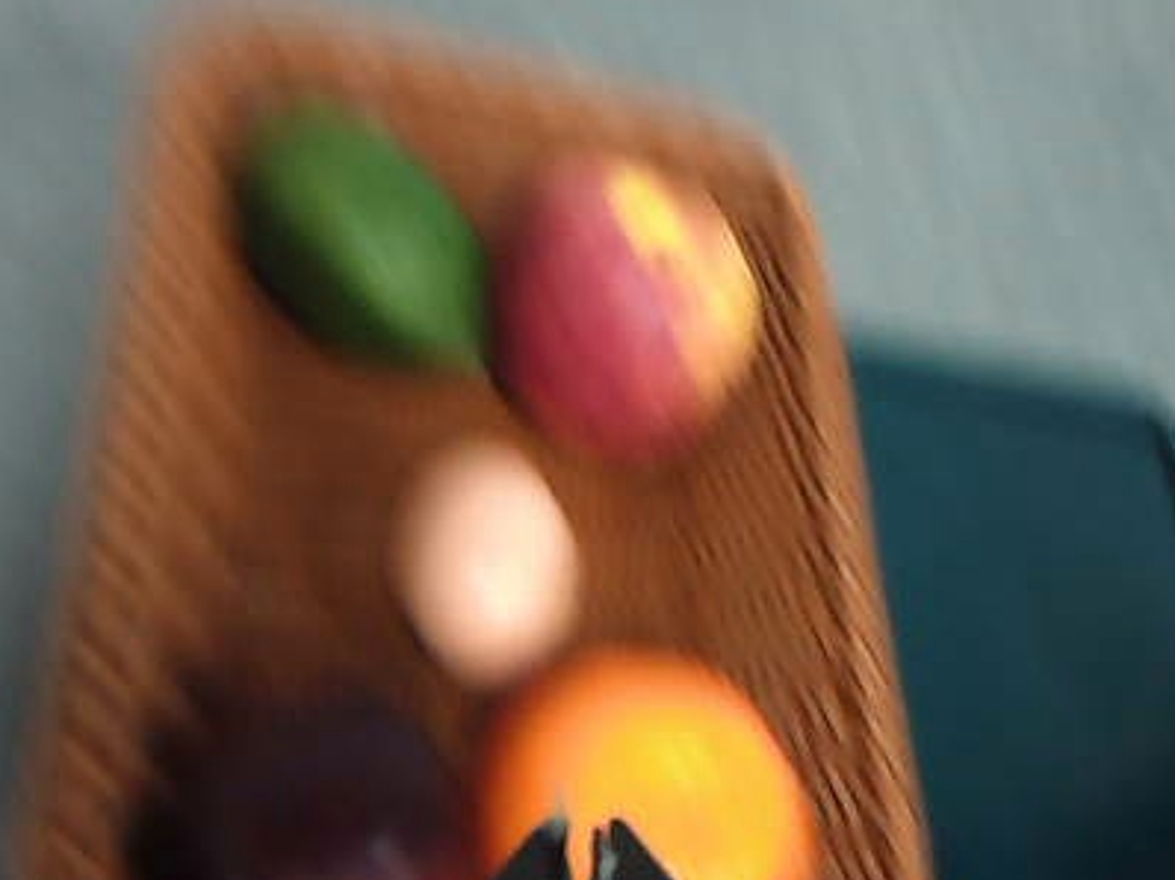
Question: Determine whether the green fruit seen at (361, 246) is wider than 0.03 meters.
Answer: Yes.

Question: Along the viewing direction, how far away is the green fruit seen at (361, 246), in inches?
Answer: 13.9

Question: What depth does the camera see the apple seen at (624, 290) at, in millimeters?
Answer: 353

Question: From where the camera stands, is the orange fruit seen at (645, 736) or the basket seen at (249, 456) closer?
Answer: orange fruit

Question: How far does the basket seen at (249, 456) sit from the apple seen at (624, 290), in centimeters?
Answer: 11.1

